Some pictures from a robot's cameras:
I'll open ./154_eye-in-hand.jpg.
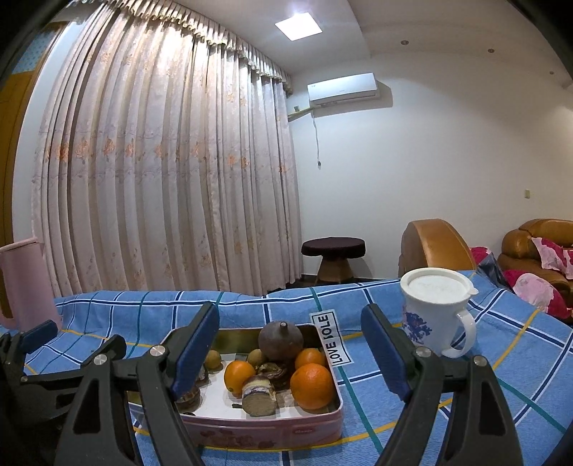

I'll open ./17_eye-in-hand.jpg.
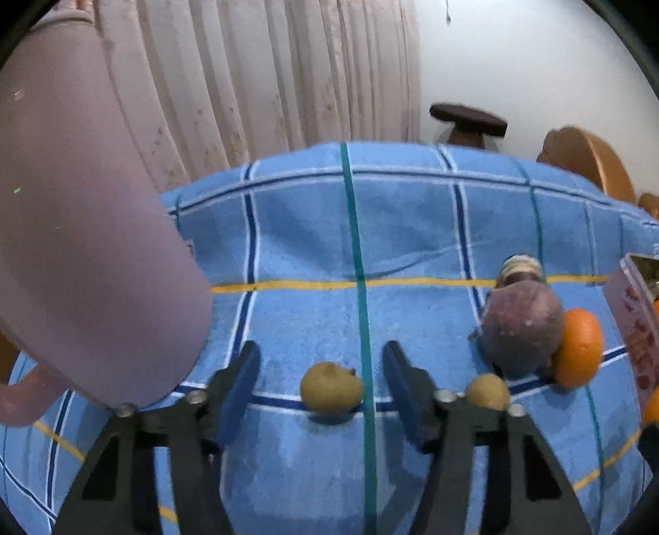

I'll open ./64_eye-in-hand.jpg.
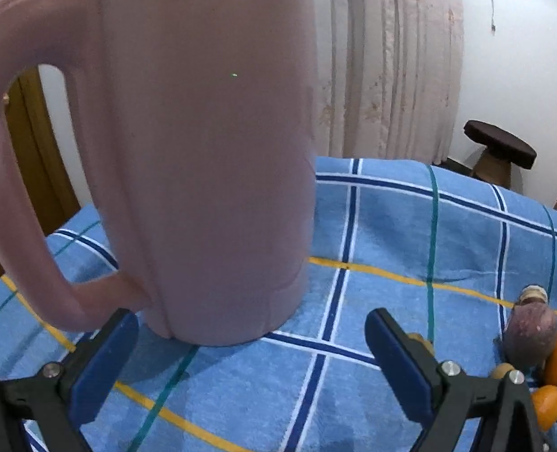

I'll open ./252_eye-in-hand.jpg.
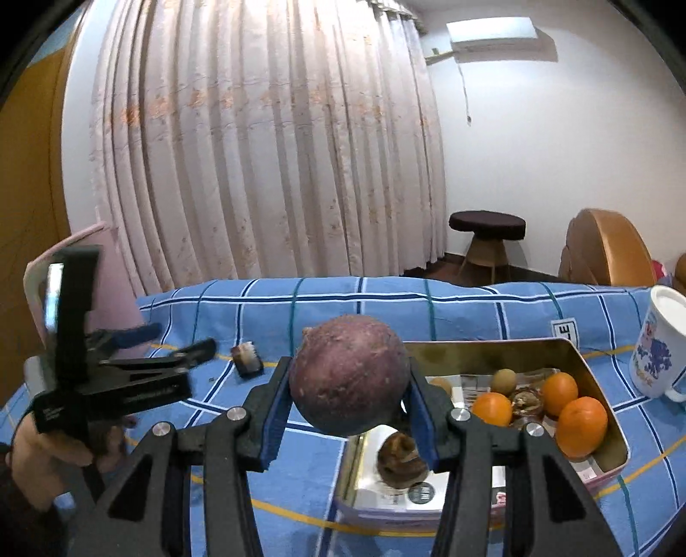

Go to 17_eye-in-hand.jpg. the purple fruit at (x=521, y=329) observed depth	0.09 m
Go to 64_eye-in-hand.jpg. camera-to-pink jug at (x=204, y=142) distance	0.09 m
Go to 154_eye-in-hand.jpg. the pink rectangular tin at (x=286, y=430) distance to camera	0.13 m
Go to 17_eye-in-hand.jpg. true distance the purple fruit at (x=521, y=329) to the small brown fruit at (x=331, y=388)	0.09 m
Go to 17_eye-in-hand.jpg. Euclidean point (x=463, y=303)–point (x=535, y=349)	0.06 m
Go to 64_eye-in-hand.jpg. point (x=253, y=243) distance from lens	0.13 m
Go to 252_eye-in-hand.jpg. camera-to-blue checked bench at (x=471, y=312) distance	0.25 m
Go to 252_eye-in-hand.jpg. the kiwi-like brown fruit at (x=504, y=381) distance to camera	0.19 m
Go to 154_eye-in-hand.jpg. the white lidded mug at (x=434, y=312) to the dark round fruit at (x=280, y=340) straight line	0.17 m
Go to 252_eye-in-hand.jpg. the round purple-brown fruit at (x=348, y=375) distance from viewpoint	0.08 m
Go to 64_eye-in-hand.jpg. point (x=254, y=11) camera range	0.07 m
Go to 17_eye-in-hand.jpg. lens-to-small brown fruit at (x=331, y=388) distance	0.10 m
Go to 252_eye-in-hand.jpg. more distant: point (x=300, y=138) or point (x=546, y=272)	point (x=546, y=272)
